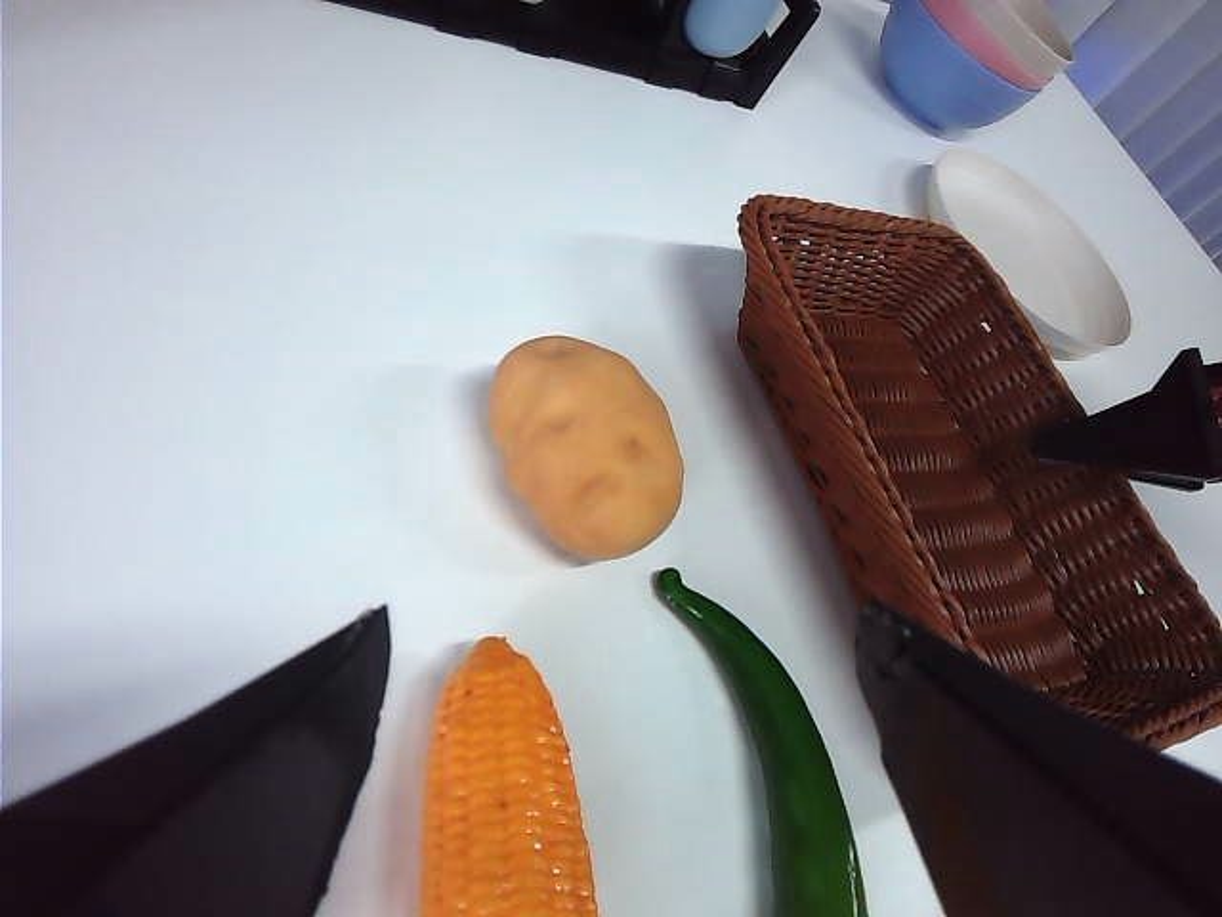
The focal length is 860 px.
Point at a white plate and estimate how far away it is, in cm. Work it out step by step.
Location: (1045, 258)
Opposite edges: (944, 154), (1113, 344)
Span in pixels = √((1113 − 944)² + (344 − 154)²) = 254 px
Actual span ≈ 19.8 cm
Distance from the camera = focal length × actual span ÷ span in pixels = 860 × 19.8 ÷ 254 = 67.0 cm
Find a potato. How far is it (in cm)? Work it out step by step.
Location: (583, 434)
Opposite edges: (550, 337), (624, 552)
Span in pixels = √((624 − 550)² + (552 − 337)²) = 227 px
Actual span ≈ 8.6 cm
Distance from the camera = focal length × actual span ÷ span in pixels = 860 × 8.6 ÷ 227 = 32.6 cm
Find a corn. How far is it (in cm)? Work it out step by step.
Location: (506, 851)
Opposite edges: (426, 777), (571, 777)
Span in pixels = 571 − 426 = 145 px
Actual span ≈ 4.1 cm
Distance from the camera = focal length × actual span ÷ span in pixels = 860 × 4.1 ÷ 145 = 24.3 cm
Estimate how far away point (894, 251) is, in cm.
47.4
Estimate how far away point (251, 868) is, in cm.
9.1
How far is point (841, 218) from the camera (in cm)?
44.1
